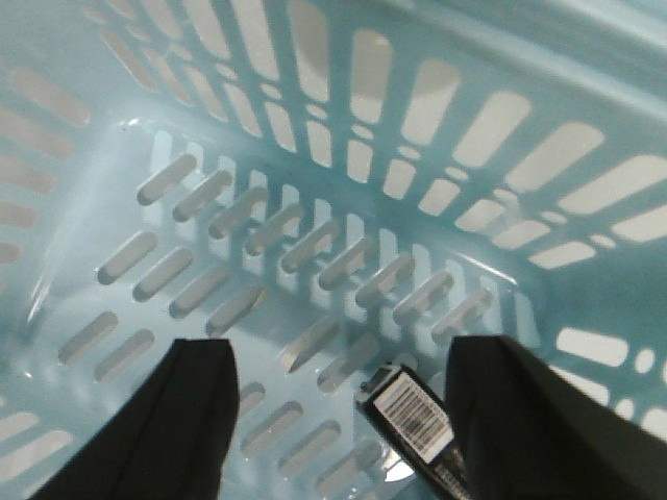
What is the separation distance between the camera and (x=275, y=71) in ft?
0.583

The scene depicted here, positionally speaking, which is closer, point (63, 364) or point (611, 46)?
point (611, 46)

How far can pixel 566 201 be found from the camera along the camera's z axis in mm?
171

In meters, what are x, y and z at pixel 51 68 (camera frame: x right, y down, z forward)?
(-0.120, -0.073, 0.224)

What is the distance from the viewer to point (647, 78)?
0.106 metres

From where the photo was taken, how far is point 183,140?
0.285 metres

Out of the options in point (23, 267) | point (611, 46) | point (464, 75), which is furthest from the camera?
point (23, 267)

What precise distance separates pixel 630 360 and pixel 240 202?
0.194 metres

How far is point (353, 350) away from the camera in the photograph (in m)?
0.269

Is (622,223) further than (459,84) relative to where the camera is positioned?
Yes

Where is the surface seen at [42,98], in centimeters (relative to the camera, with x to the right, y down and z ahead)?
(-12.8, -6.2, 23.0)

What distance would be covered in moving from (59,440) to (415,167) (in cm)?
23.4

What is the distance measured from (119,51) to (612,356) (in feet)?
0.795

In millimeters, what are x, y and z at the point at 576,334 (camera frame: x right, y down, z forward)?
(110, 43, 232)

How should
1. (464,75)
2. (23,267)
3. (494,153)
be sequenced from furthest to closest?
(23,267) → (494,153) → (464,75)

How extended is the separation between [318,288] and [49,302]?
145 mm

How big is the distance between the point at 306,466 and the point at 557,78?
22.1 centimetres

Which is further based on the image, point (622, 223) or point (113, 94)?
point (113, 94)

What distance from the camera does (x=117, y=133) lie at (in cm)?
28.4

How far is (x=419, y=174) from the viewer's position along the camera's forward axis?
209 millimetres

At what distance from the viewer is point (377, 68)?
0.144 m

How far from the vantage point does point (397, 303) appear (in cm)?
27.1

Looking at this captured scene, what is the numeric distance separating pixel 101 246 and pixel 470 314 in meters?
0.201
